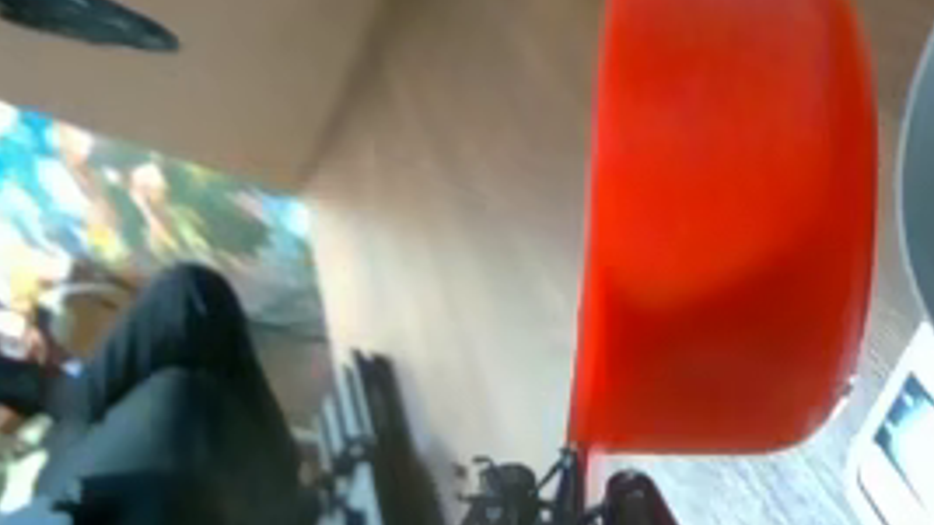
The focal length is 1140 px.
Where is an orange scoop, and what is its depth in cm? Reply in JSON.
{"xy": [732, 134], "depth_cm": 10.0}
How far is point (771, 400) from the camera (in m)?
0.101
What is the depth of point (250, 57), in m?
0.991
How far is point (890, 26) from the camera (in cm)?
40.0
